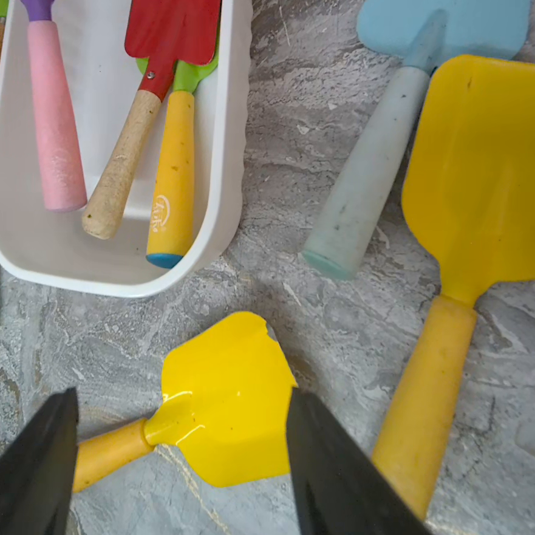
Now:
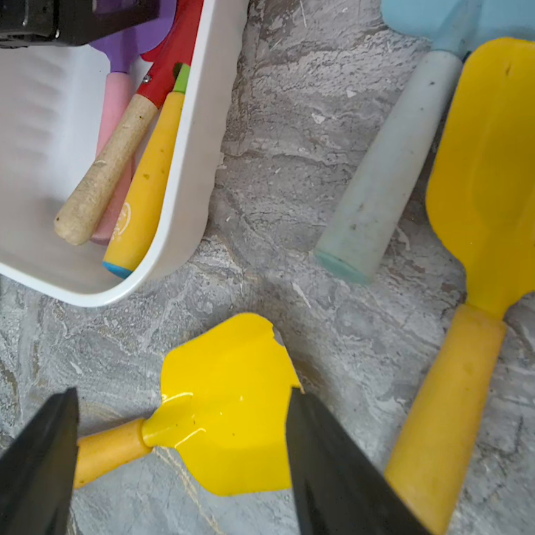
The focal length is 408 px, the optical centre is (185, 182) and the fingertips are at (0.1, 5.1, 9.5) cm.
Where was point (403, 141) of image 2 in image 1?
[379, 148]
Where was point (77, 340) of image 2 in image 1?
[78, 347]
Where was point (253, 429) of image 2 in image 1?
[250, 421]
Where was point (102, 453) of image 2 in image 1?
[105, 454]
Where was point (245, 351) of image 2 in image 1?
[240, 348]
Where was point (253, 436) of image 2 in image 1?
[251, 428]
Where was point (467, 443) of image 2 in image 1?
[445, 423]
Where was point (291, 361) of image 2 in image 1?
[284, 355]
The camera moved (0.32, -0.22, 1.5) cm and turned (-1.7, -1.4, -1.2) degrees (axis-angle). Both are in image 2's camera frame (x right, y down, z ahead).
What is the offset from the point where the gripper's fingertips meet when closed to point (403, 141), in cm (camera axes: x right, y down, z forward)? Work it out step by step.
Same point in image 1: (379, 148)
Lens distortion: small
With the camera's turn undone = (379, 148) rotated by (1.7, 1.4, 1.2) degrees = (393, 140)
Shift in x = 393 − 403 = -10 px
Pixels from centre = 393 − 185 = 208 px
Depth = (focal length × move right − pixels from centre × move ahead) / shift = (408 × 0.32 − 208 × 1.5) / (-10) = (130.56 − 312) / (-10) = -181.44 / (-10) = 18.1 cm
Right of the camera = (x − centre x) × depth / focal length = (403 − 185) × 18.1 / 408 = 9.7 cm
Down from the camera = (y − centre y) × depth / focal length = (141 − 182) × 18.1 / 408 = -1.8 cm
From the fingertips = (right, down, depth) − fingertips = (9.7, -1.8, 18.1) − (0.1, 5.1, 9.5) = (9.6, -6.9, 8.6) cm
Between the fingers? no
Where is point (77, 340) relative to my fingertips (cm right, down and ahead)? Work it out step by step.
Same point in image 1: (78, 347)
Lens distortion: small, but non-square pixels can throw off triangulation
Depth ≈ 27.8 cm
Right of the camera ≈ -7.4 cm
Down from the camera ≈ 10.1 cm
From the fingertips = (right, down, depth) − fingertips = (-7.4, 10.1, 27.8) − (0.1, 5.1, 9.5) = (-7.5, 5.0, 18.3) cm
Between the fingers? no
